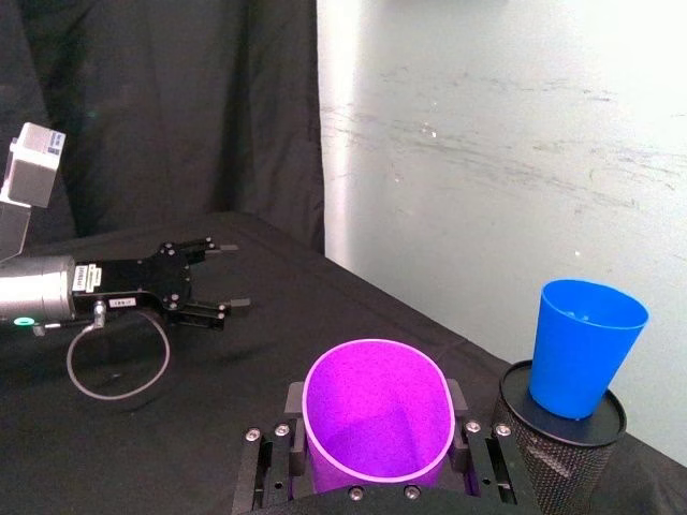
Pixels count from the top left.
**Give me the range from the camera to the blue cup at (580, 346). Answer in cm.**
25.8 cm

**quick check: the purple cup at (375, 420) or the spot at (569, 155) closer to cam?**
the purple cup at (375, 420)

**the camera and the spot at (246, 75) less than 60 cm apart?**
no

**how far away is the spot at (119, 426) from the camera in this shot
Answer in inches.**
15.0 in

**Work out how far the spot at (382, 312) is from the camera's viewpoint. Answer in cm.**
57.4 cm

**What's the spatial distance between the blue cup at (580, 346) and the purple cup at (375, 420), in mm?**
159 mm

